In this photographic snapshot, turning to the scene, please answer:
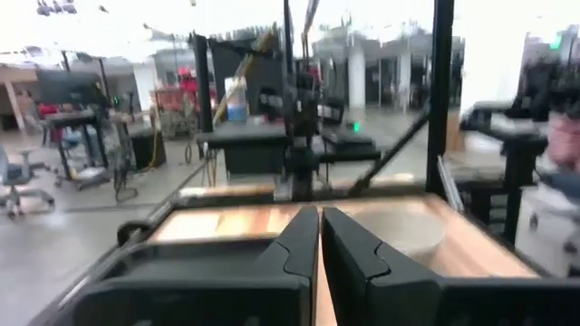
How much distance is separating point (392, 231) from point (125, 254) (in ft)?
1.683

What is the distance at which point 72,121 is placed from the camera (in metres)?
3.178

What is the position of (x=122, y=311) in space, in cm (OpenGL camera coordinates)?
(-2.1, -1.8, -3.6)

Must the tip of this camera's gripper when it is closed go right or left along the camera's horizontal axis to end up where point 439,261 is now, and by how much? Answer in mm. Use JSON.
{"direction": "right", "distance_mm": 249}

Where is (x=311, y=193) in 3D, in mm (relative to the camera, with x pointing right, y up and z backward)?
(50, -74, -788)

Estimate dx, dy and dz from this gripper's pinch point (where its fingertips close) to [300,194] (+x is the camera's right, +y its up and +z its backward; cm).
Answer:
(1.1, -5.7, -67.9)

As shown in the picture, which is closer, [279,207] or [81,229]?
[279,207]

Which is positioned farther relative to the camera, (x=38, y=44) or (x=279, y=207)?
(x=38, y=44)

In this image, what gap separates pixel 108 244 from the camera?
2096mm

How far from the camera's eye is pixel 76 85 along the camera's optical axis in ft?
10.266

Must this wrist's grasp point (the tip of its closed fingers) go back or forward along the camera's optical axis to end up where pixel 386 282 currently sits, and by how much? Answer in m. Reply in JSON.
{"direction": "back", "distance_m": 0.055}

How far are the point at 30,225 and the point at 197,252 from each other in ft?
9.206

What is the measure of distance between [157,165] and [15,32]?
2.307 meters

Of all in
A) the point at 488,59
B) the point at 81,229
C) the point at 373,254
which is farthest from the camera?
the point at 488,59

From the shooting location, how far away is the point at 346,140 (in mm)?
1062

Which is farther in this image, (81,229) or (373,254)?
(81,229)

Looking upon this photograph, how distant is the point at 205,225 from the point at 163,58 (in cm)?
465.0

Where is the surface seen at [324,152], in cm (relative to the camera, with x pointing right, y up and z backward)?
(11.5, 4.7, -104.6)

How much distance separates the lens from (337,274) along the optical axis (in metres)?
0.081

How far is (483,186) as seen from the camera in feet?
2.484

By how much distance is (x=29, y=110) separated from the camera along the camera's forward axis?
382.4 cm

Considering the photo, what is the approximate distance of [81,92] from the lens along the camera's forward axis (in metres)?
3.178

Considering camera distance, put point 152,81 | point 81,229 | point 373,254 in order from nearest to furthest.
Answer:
1. point 373,254
2. point 81,229
3. point 152,81

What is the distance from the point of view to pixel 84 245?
2105 mm

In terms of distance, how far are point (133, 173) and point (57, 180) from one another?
2.804 ft

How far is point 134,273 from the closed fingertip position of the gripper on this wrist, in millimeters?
552

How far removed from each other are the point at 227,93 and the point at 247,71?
13.2cm
